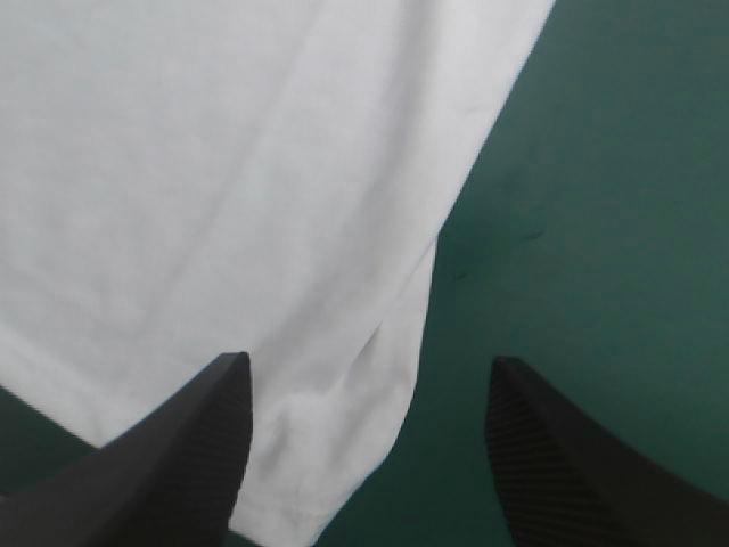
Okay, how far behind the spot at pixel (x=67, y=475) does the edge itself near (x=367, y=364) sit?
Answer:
approximately 15.7 centimetres
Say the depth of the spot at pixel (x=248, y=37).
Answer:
approximately 20.9 centimetres
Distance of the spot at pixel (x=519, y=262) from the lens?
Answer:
approximately 21.8 centimetres
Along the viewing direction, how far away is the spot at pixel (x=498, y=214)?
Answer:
approximately 21.5 centimetres
